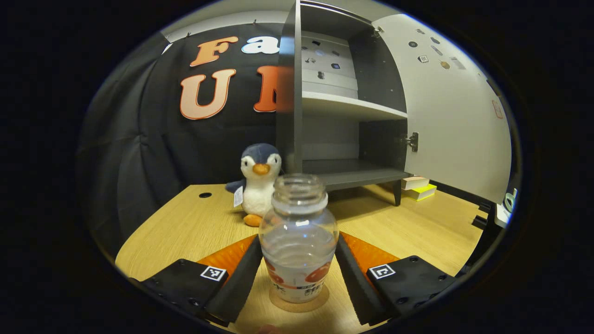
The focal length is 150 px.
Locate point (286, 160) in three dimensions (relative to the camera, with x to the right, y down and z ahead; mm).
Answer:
(-33, -25, 355)

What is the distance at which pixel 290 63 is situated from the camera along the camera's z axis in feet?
0.854

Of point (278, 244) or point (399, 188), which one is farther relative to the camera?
point (399, 188)

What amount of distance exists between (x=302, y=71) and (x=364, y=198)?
0.615 m

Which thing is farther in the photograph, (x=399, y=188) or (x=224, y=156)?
(x=224, y=156)

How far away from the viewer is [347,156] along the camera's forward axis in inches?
24.06

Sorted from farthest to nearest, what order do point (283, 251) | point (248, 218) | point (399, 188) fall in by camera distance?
point (399, 188)
point (248, 218)
point (283, 251)

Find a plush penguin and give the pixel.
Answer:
(259, 183)

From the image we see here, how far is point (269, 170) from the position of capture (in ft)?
1.108

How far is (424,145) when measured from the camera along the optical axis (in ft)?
0.985

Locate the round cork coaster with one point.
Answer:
(299, 302)

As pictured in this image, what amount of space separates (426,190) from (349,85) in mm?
607

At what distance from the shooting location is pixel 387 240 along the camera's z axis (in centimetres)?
26.4

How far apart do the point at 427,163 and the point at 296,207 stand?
1.321 ft

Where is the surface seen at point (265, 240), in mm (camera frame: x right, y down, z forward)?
(-26, 62, 102)

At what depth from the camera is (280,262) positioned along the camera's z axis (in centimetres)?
9.5

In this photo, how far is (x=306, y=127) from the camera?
21.07 inches

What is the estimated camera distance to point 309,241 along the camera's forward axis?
9.6 centimetres

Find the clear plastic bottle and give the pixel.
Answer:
(299, 239)

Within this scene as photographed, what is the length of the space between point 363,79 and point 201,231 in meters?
0.856
